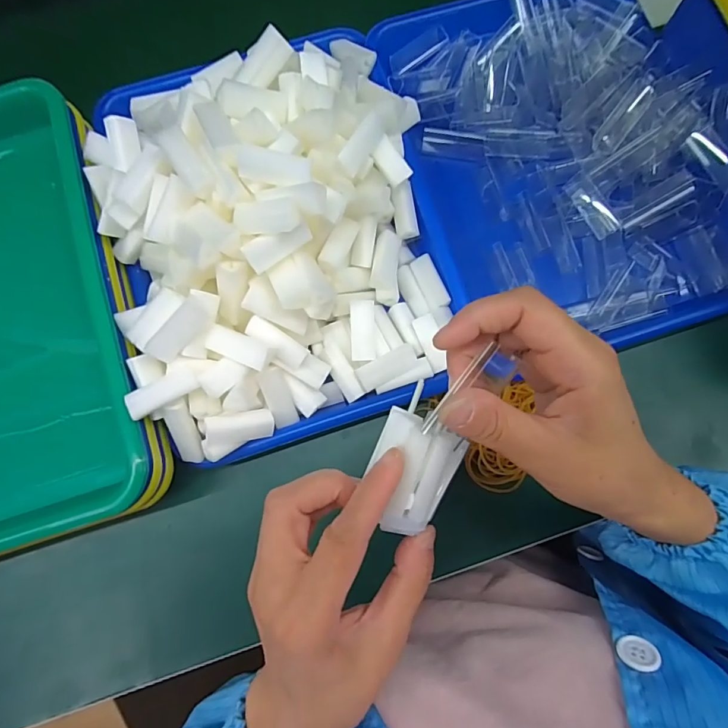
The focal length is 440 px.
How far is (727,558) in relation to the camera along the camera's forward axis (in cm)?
20.8

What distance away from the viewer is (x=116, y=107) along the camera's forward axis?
386 millimetres

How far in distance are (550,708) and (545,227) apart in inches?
12.98

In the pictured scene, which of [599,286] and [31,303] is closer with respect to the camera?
[599,286]

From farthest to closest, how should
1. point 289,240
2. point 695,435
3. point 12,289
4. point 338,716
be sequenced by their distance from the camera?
point 12,289, point 695,435, point 289,240, point 338,716

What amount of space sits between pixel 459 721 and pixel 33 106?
49.8 cm

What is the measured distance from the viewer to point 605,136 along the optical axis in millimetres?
346

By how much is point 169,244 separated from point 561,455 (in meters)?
0.28

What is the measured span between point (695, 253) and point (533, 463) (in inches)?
11.77

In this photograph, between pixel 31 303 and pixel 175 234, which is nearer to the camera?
pixel 175 234

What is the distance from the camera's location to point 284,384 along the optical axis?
0.33m

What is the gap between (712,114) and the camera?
33.1 cm

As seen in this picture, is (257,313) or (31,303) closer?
(257,313)

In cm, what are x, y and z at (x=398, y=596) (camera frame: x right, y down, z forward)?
(1.7, 11.2, 21.1)

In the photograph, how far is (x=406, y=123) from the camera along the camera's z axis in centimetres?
35.1

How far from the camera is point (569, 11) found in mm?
375

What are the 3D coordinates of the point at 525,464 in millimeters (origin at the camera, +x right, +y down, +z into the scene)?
(71, 44, 190)

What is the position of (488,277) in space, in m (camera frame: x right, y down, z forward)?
(0.105, -0.072, 0.363)

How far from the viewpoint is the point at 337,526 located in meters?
0.19

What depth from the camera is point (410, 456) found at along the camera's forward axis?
0.678 ft

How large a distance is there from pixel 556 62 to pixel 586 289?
0.643 ft

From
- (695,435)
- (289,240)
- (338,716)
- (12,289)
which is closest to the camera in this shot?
(338,716)

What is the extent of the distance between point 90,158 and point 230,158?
143 millimetres
